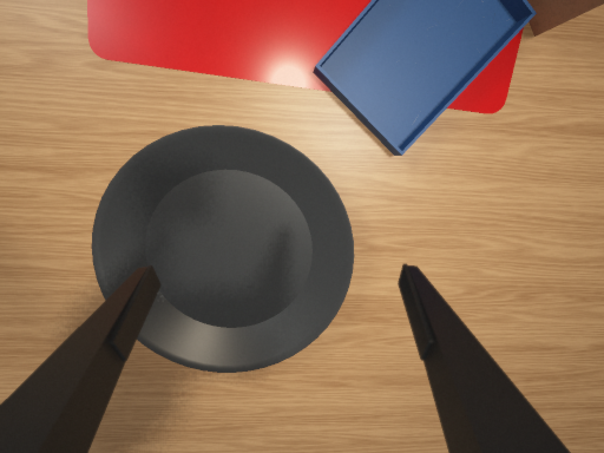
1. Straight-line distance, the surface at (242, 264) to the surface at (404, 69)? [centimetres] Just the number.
20.8
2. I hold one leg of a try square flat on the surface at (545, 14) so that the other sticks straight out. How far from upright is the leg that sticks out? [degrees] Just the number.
90
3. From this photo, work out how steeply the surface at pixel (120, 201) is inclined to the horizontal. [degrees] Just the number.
30
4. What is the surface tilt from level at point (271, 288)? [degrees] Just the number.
0
